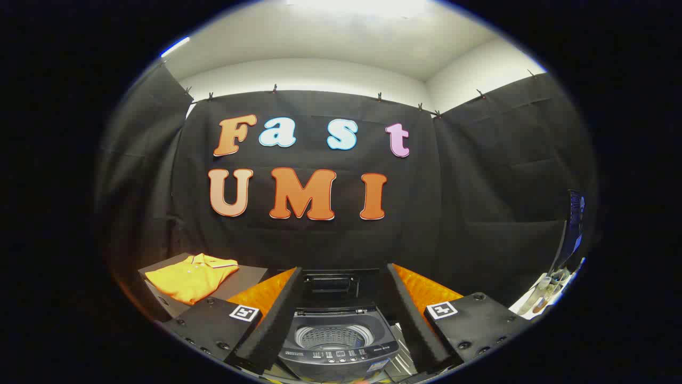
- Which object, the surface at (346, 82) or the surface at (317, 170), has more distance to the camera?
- The surface at (346, 82)
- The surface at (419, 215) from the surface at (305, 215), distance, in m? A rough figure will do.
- 0.79m
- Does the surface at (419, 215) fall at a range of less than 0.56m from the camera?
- No
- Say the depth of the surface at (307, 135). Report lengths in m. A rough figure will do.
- 1.02m
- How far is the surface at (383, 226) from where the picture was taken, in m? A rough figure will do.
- 1.09m
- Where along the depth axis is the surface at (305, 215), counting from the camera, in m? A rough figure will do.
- 0.97m
